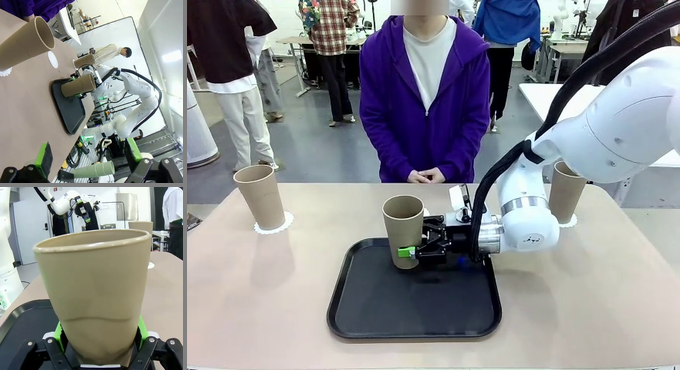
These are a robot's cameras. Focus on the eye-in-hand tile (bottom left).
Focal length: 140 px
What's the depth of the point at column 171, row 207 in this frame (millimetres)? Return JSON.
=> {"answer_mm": 1552}
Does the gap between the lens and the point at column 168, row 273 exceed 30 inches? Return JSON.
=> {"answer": false}
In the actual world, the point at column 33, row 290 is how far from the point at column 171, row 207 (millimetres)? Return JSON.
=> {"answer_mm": 2035}
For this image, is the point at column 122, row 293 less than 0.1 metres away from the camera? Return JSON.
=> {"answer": true}
